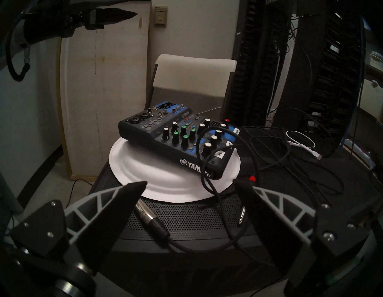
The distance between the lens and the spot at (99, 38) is 30.2 inches.
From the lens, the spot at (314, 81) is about 15.0 inches away.
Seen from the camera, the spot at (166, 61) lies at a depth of 32.4 inches.
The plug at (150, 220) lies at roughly 6.2 inches from the camera.
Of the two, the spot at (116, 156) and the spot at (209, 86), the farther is the spot at (209, 86).
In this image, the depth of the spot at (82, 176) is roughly 40.5 inches.
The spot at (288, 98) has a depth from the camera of 19.4 inches.
